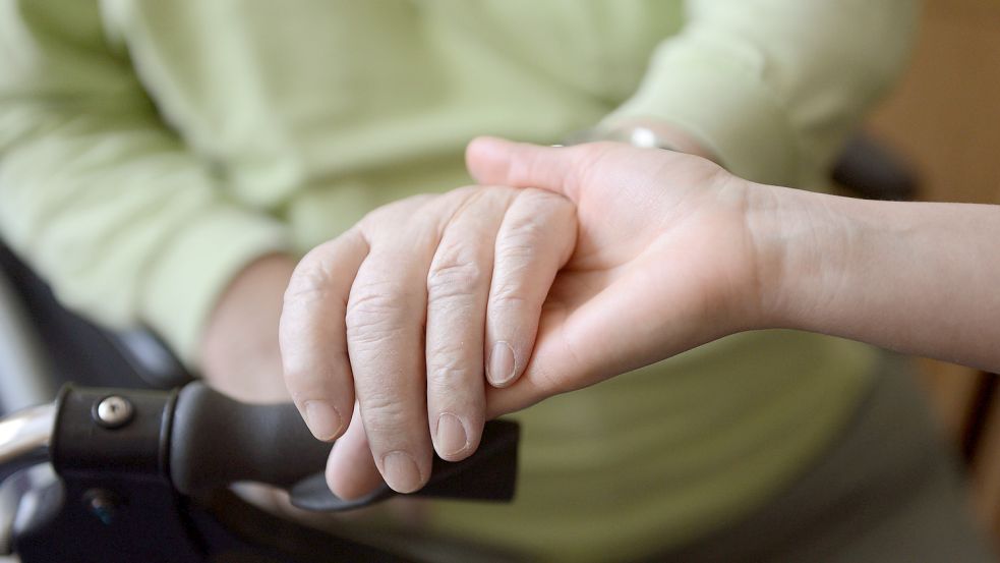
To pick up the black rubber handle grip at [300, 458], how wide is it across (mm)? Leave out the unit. 34
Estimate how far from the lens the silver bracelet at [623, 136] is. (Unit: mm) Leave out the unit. 543
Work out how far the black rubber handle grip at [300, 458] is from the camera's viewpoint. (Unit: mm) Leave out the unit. 439
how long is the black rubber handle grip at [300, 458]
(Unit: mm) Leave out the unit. 115
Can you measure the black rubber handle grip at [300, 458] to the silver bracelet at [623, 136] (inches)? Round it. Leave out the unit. 8
